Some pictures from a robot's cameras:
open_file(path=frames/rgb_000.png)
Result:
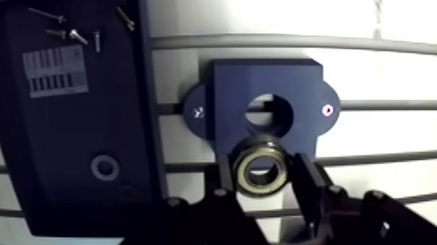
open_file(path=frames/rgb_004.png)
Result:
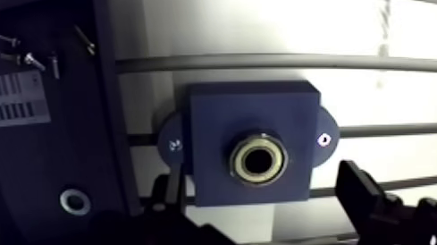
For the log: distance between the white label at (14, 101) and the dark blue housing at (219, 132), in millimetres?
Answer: 135 millimetres
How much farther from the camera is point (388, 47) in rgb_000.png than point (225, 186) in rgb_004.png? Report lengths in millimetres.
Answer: 39 millimetres
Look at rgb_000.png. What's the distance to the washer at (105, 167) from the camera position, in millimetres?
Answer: 262 millimetres
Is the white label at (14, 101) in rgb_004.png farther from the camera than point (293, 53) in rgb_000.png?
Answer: No
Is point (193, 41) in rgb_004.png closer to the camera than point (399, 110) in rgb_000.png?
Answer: Yes
